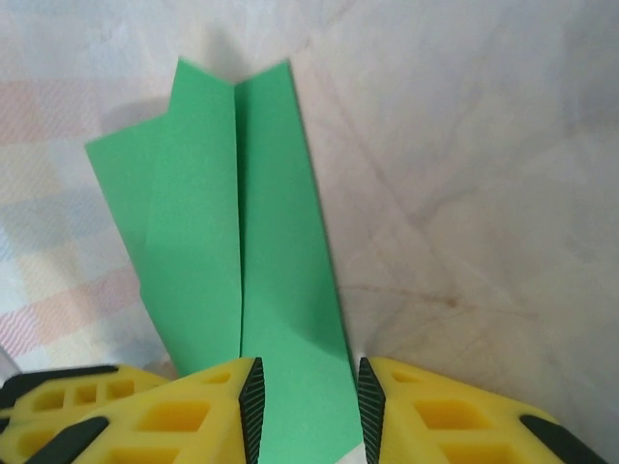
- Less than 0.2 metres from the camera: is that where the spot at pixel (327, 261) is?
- yep
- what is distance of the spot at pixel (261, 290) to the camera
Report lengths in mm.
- 108 millimetres
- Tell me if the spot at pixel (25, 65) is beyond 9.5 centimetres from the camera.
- yep
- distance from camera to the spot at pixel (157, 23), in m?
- 0.102 metres
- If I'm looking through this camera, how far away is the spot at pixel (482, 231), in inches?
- 2.6 inches
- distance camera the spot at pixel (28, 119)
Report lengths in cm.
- 18.3 centimetres
